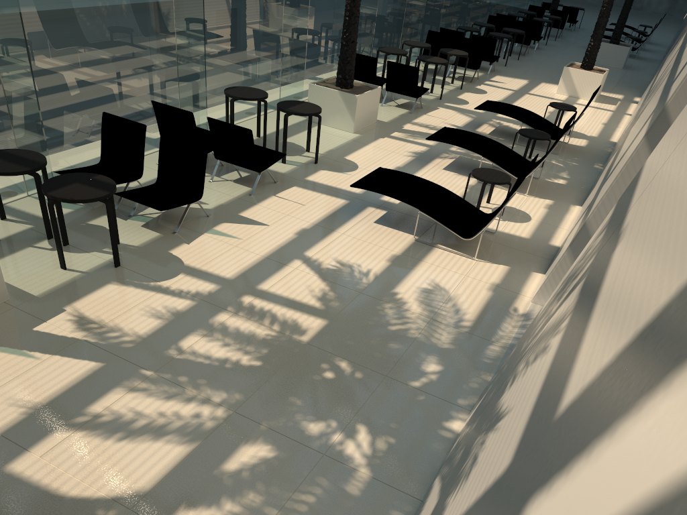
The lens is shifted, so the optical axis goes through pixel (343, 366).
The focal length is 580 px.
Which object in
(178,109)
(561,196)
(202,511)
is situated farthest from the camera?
(561,196)

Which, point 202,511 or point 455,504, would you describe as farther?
point 202,511

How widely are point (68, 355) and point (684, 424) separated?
16.4 ft

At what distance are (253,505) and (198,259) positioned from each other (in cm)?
341

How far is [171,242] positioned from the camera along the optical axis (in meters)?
6.68

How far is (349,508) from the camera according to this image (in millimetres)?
4027

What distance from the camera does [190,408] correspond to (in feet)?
15.1

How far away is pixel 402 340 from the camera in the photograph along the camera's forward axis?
568cm

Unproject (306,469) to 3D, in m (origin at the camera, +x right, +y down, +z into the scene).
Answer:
(-0.27, 0.75, 4.26)

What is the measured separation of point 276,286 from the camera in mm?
6188

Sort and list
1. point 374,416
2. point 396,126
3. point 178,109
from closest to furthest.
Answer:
point 374,416 < point 178,109 < point 396,126

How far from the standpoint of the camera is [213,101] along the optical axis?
9.53 metres

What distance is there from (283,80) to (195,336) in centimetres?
758

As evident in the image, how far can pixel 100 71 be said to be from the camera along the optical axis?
743cm

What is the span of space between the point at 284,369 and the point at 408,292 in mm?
1976

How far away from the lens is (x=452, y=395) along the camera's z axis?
5.11m

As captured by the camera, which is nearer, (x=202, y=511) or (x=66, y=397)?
(x=202, y=511)

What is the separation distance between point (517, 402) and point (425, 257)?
4820mm

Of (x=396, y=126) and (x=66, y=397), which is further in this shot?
(x=396, y=126)

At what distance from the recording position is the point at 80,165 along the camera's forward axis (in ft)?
25.3

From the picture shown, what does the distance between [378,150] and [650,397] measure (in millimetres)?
9809

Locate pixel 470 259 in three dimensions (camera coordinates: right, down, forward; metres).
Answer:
(1.57, -1.32, 7.21)

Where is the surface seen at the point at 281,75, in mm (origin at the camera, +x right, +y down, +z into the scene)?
(-1159, -5436, 10926)
